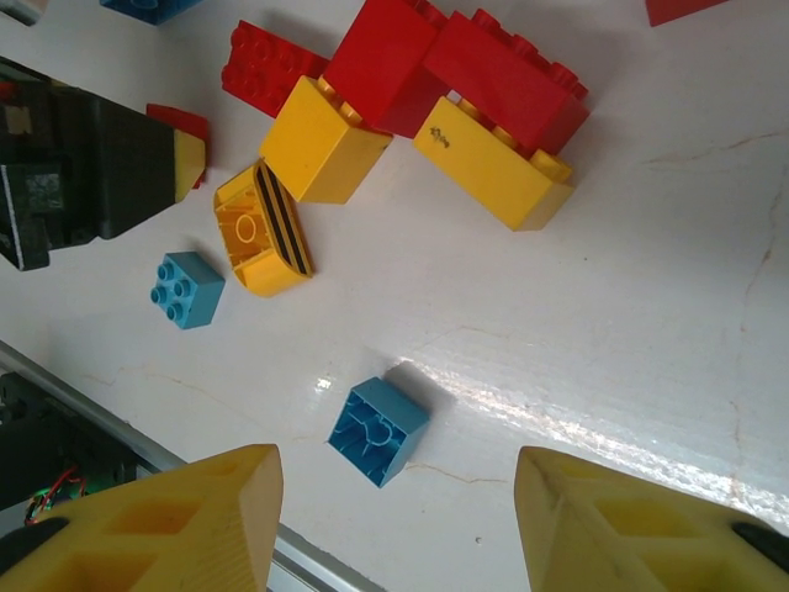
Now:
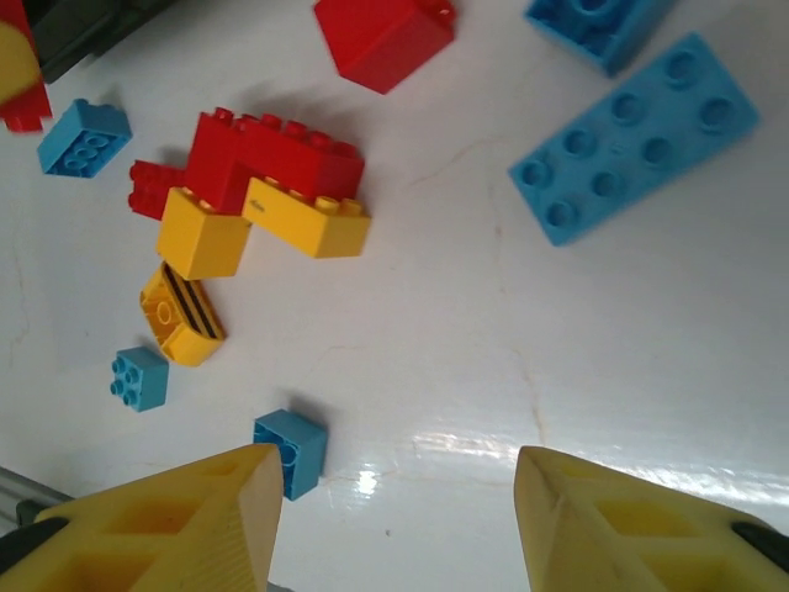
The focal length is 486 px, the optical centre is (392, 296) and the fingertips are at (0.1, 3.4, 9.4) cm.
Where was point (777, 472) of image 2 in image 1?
out of view
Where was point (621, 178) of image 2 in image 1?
out of view
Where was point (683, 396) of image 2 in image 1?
out of view
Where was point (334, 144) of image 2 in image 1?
[576, 83]
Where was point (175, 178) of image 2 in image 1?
[301, 61]
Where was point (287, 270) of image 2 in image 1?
[424, 218]
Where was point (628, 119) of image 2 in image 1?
out of view
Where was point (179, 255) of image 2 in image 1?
[294, 168]
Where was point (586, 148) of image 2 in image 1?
out of view
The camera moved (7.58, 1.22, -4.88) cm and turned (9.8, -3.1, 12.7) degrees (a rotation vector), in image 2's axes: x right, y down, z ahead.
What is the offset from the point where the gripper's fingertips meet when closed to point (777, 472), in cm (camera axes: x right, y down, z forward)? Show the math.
In image 1: out of view, so can't triangulate
Estimated depth: about 14.7 cm
Right of the camera: about 11.8 cm
Down from the camera: about 5.4 cm
Offset = (right, down, depth) - fingertips = (11.8, 5.4, 14.7) - (0.1, 3.4, 9.4) = (11.7, 2.0, 5.3) cm
Between the fingers? no
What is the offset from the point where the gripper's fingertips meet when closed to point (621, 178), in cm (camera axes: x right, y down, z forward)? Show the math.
In image 1: out of view, so can't triangulate
Estimated depth: about 14.3 cm
Right of the camera = (x - centre x) * depth / focal length = (621 - 392) * 14.3 / 486 = 6.7 cm
Down from the camera = (y - centre y) * depth / focal length = (178 - 296) * 14.3 / 486 = -3.5 cm
Offset = (right, down, depth) - fingertips = (6.7, -3.5, 14.3) - (0.1, 3.4, 9.4) = (6.6, -6.9, 4.9) cm
Between the fingers? no
